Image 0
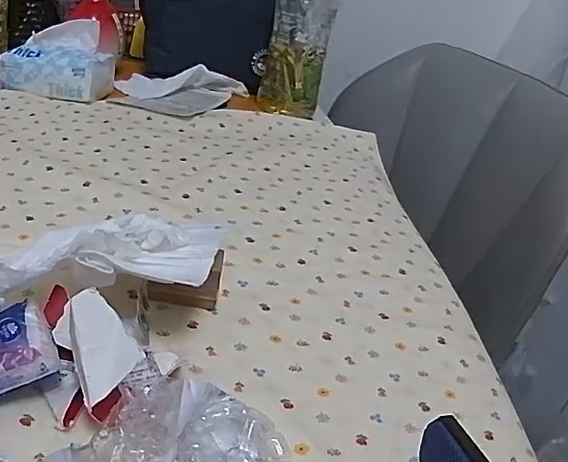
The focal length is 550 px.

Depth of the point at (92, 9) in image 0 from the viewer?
28.6 inches

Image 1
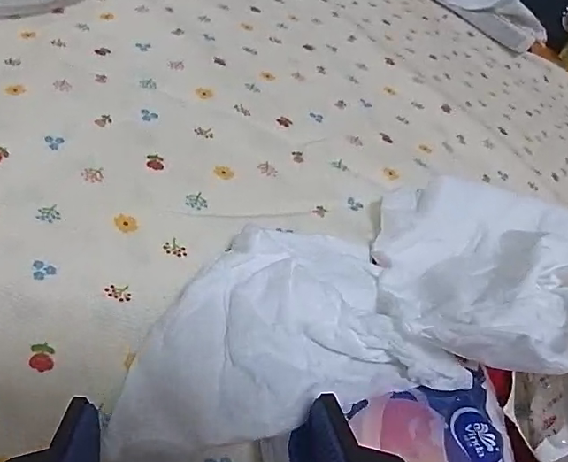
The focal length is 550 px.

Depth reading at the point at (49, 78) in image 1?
8.0 inches

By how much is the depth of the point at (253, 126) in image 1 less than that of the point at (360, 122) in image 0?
26.5 inches

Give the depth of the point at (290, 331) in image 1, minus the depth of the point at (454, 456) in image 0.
1.6 inches

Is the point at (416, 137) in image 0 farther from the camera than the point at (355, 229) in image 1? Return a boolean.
True

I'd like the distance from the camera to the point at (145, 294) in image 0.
13.1 inches

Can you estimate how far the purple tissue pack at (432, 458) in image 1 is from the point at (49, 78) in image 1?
7.7 inches

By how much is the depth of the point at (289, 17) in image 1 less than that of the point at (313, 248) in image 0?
4.9 inches

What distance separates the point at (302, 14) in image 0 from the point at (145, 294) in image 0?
20.2 inches

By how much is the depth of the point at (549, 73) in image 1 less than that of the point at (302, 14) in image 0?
8.2 inches

